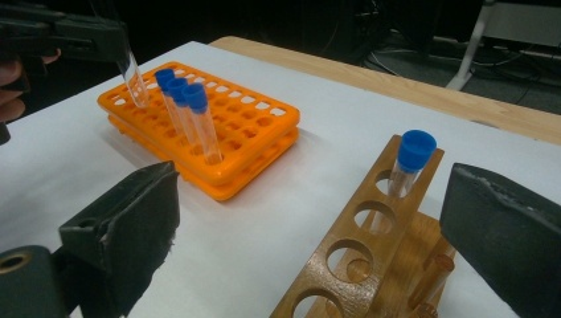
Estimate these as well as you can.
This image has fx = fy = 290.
Question: If a sheet slid horizontally across the camera's lens and covered the blue cap at column 417, row 146 before the blue-capped test tube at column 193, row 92, which side did it come in from, left or right? Format: JSON
Answer: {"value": "right"}

Question: If you slide a card upward over the picture from the bottom, which of the blue-capped test tube or the blue cap at column 417, row 146 disappears later? Format: JSON
Answer: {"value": "the blue-capped test tube"}

Question: Sweeping the blue-capped test tube closer to the blue cap at column 417, row 146: fingers go on which side of the blue-capped test tube, left or right, in the camera view? Format: JSON
Answer: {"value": "left"}

